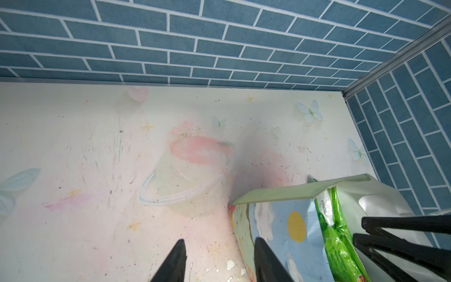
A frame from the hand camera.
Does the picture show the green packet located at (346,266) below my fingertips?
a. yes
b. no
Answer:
a. yes
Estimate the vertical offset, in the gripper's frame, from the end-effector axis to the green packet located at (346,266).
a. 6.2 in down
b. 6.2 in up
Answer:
a. 6.2 in down
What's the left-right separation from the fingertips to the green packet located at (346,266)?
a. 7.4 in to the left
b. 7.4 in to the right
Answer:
b. 7.4 in to the right
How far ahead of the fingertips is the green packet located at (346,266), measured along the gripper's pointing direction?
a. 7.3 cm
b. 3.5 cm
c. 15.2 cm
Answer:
a. 7.3 cm
